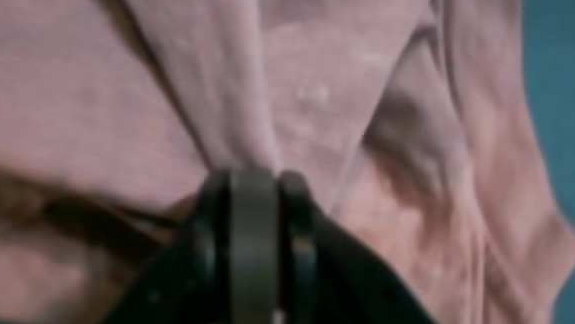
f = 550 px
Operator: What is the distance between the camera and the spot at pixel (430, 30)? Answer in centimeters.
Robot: It's about 15.4 cm away.
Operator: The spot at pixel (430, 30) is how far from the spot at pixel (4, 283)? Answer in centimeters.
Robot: Straight line: 15.3 cm.
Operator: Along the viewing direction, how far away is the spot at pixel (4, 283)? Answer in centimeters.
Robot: About 17.5 cm.
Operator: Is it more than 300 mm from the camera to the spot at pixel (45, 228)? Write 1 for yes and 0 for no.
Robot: 0
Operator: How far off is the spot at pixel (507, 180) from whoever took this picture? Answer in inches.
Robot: The camera is 6.3 in from the spot at pixel (507, 180).
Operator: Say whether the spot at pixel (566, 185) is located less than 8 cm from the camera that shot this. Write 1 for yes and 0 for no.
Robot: 0
